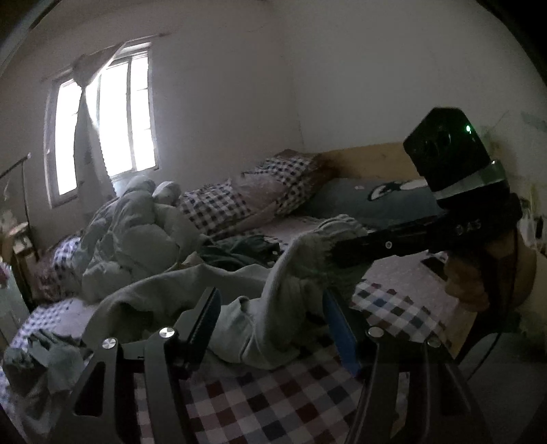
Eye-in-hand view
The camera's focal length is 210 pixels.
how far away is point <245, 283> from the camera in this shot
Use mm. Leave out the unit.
359
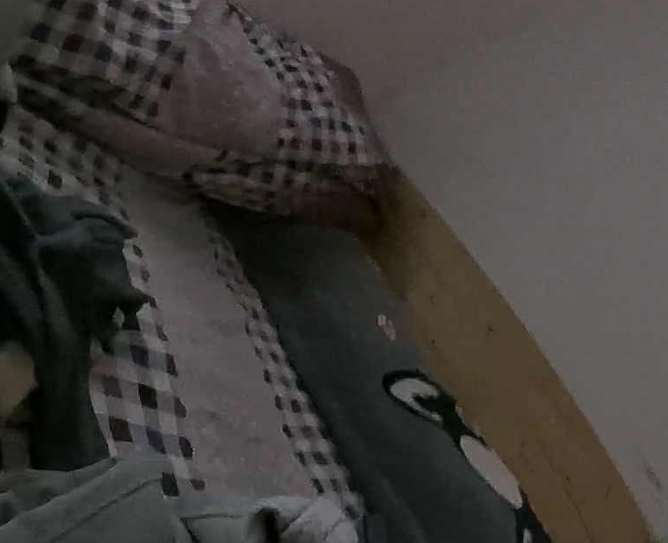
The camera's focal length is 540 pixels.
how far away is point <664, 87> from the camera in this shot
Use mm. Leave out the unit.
1235
